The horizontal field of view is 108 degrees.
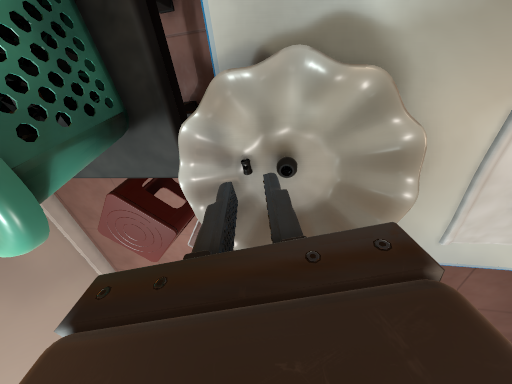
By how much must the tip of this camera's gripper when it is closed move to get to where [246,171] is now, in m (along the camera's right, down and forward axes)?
(-0.004, -0.015, 0.014)

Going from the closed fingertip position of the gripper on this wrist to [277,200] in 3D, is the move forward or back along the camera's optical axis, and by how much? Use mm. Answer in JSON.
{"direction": "back", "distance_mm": 43}

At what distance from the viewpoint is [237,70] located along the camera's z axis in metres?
0.107

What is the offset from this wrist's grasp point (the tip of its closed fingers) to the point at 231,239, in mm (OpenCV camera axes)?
(-10, 31, -43)

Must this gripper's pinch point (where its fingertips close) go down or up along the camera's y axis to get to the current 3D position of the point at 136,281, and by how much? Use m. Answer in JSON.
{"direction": "down", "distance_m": 0.034}

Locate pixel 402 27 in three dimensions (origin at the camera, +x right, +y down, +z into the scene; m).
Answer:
(0.088, -0.098, 0.111)

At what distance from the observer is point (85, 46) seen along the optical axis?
0.183 meters

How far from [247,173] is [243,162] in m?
0.011

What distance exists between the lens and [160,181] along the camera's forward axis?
34.61 inches

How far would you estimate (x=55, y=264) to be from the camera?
125.0 cm

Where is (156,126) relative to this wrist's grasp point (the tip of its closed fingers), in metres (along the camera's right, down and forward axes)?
(-0.122, -0.080, 0.085)

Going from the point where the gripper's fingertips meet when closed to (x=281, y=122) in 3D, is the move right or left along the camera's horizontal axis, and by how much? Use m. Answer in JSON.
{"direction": "right", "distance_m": 0.024}

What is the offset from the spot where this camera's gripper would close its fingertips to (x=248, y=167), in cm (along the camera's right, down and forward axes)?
(-0.2, -1.9, 1.6)

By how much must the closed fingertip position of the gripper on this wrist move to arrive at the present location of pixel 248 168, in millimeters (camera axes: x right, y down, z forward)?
(-2, -18, 13)

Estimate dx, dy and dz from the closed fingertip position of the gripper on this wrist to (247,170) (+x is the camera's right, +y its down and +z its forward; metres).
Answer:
(-0.003, -0.016, 0.014)

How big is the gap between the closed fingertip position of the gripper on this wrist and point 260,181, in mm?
29

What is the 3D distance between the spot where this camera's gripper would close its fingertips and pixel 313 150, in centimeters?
6.1

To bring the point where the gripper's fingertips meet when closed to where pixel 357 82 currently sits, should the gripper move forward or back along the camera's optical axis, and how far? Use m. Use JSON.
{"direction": "back", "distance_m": 0.048}
